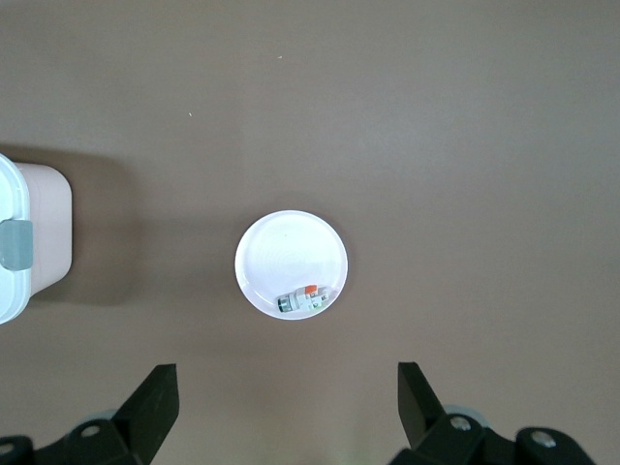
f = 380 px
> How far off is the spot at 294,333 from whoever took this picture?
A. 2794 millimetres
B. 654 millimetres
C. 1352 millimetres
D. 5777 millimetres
B
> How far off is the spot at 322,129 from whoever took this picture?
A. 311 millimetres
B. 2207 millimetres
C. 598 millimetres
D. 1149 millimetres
C
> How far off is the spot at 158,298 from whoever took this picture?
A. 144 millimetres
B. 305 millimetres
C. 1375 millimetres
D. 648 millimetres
D
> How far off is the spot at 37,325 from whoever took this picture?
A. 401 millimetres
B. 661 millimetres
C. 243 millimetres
B
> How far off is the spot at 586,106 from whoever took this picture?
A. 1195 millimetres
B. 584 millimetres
B
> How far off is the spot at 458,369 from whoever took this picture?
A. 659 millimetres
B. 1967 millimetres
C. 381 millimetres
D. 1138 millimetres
A
